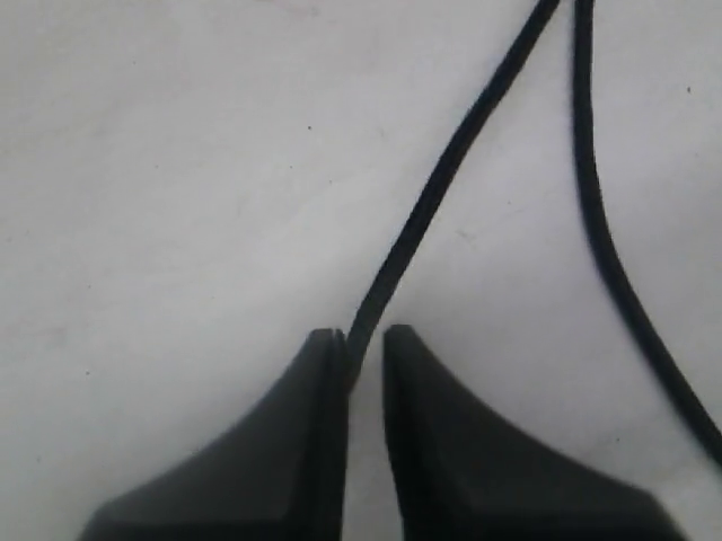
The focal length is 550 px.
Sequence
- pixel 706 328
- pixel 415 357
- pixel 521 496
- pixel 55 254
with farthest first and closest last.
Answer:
pixel 55 254 → pixel 706 328 → pixel 415 357 → pixel 521 496

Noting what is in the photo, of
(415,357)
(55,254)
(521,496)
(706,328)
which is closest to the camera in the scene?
(521,496)

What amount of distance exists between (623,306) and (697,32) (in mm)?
106

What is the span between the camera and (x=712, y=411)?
190 mm

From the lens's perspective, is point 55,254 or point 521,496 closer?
point 521,496

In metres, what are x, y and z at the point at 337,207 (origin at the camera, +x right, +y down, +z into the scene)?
(-0.008, -0.014, 0.209)

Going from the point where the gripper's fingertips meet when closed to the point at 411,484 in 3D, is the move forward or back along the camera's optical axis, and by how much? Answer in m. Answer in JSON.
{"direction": "back", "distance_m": 0.035}

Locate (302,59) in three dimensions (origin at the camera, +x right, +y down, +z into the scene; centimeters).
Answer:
(-2.2, -7.3, 21.8)

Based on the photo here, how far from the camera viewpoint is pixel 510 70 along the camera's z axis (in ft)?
0.691

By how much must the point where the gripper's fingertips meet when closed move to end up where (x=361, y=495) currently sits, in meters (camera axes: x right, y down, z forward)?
(-0.001, 0.056, 0.076)

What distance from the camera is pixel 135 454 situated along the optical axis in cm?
20.4

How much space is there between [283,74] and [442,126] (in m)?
0.065

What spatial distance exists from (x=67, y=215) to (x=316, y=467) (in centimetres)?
18.7

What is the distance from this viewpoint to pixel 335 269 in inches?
8.13

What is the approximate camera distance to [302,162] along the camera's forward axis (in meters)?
0.213

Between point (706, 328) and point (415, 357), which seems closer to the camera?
point (415, 357)

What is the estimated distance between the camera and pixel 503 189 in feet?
0.673

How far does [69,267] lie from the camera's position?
0.705 feet

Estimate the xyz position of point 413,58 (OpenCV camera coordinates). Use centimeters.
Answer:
(2.1, -7.2, 21.5)

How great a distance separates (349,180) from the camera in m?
0.210

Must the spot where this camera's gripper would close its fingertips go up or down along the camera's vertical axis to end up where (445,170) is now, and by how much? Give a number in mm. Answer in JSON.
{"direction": "up", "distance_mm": 60}

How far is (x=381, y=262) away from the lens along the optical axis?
205 millimetres

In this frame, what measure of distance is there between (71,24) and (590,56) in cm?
20.5

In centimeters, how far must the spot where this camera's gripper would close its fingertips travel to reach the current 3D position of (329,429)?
2.6

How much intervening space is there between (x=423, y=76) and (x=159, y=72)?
10.4 cm

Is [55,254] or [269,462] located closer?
[269,462]

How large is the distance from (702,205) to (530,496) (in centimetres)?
18.0
